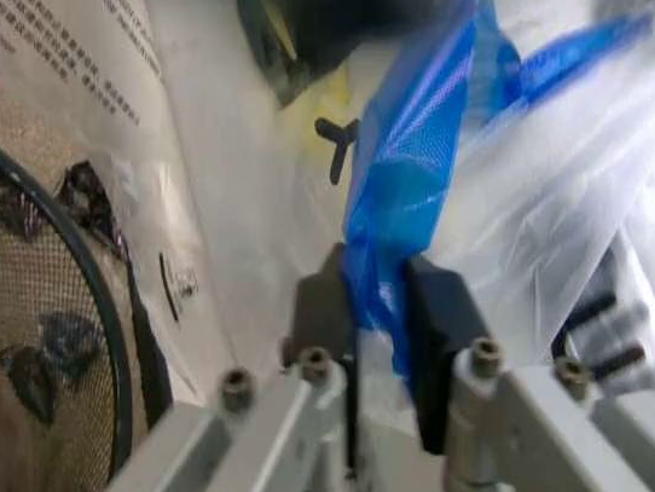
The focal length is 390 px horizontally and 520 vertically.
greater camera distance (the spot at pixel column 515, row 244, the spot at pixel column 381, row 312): spot at pixel column 515, row 244
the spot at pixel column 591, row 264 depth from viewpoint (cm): 17
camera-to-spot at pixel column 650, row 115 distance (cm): 17
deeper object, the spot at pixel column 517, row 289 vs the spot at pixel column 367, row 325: spot at pixel column 517, row 289
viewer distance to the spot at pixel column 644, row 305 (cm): 15
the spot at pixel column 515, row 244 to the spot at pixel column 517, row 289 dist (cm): 2
